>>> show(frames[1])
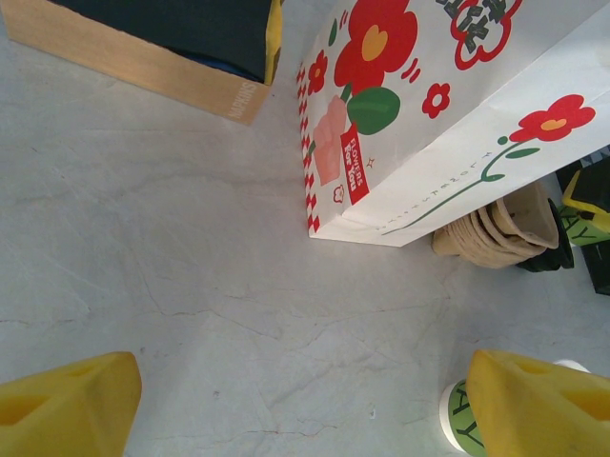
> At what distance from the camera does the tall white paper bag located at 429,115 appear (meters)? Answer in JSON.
{"answer_m": 0.228}
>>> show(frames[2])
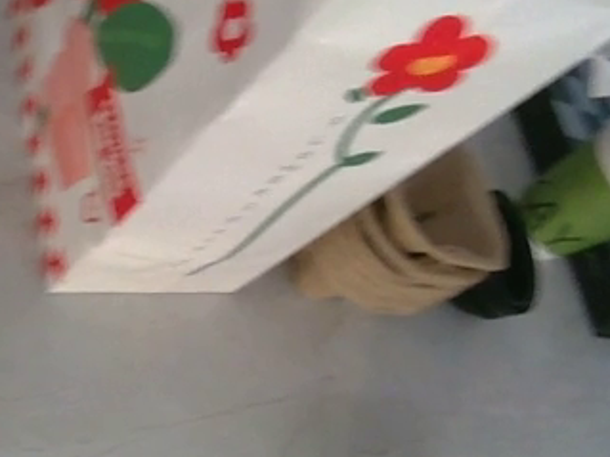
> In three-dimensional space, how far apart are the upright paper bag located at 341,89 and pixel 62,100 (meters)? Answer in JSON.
{"answer_m": 0.156}
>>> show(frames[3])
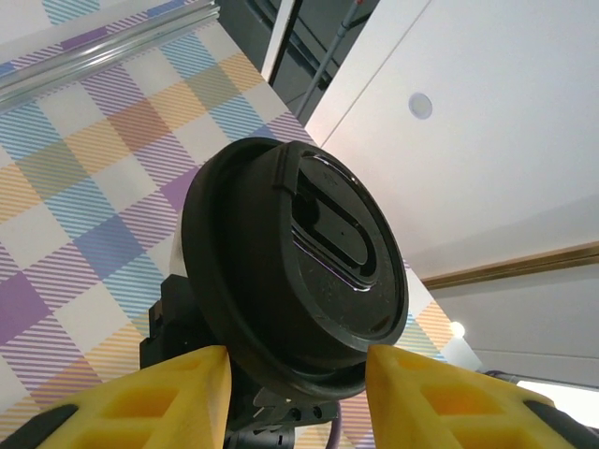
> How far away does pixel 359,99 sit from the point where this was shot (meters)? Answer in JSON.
{"answer_m": 2.212}
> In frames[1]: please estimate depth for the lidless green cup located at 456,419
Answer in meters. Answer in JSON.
{"answer_m": 0.328}
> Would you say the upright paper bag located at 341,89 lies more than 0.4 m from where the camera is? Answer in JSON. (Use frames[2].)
{"answer": false}
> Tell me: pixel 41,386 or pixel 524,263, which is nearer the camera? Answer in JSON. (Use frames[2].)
{"answer": "pixel 41,386"}
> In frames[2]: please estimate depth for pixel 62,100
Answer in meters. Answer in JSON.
{"answer_m": 0.345}
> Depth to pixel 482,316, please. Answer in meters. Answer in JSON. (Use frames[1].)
{"answer_m": 0.421}
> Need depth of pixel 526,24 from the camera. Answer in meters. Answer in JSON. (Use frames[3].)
{"answer_m": 1.341}
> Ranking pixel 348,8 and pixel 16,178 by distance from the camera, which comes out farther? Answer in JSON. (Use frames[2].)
{"answer": "pixel 16,178"}
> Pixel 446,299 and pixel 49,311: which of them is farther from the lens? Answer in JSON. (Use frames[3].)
{"answer": "pixel 446,299"}
